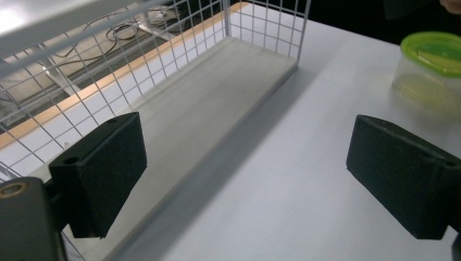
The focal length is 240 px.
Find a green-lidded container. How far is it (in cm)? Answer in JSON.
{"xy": [427, 73], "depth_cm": 31.3}
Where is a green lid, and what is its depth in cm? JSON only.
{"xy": [431, 48], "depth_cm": 34.5}
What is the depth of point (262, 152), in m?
0.299
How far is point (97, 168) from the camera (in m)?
0.068
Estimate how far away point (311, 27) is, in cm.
50.2
